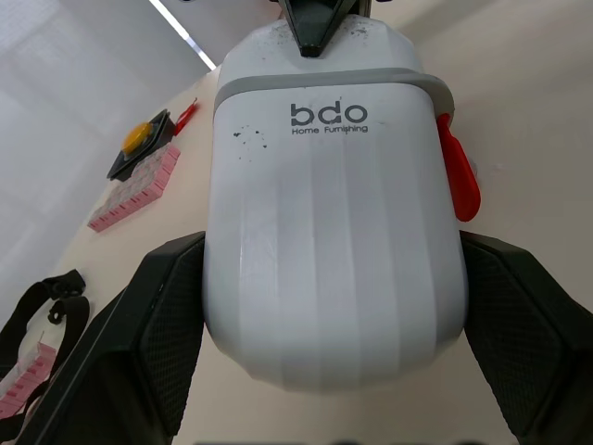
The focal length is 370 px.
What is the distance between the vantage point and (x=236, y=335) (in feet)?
0.242

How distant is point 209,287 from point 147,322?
20 millimetres

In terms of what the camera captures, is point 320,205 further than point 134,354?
Yes

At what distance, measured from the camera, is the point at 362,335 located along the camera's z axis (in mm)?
70

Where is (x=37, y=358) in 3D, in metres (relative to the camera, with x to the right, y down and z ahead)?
(-0.268, 0.142, 0.363)

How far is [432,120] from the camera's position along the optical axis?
97 mm

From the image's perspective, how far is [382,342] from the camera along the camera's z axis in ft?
0.228

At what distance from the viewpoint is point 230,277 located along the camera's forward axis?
0.253 feet

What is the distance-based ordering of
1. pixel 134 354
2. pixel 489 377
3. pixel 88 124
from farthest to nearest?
1. pixel 88 124
2. pixel 489 377
3. pixel 134 354

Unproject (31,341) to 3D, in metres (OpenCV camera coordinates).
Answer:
(-0.332, 0.151, 0.440)

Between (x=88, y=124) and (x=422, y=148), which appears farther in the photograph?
(x=88, y=124)

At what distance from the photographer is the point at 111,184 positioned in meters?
0.654

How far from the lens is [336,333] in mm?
70

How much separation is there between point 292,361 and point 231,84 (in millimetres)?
75

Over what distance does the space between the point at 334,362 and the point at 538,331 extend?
0.118ft

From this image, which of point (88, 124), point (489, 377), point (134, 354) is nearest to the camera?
point (134, 354)

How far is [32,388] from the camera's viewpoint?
0.349m

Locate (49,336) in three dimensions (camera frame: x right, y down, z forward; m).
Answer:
(-0.293, 0.137, 0.417)

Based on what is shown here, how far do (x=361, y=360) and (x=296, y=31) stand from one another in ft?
0.296

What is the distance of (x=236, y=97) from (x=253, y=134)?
0.016 meters

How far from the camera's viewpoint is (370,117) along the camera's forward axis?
0.299 ft

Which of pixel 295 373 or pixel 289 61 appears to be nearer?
pixel 295 373

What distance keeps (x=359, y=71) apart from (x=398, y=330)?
68 mm
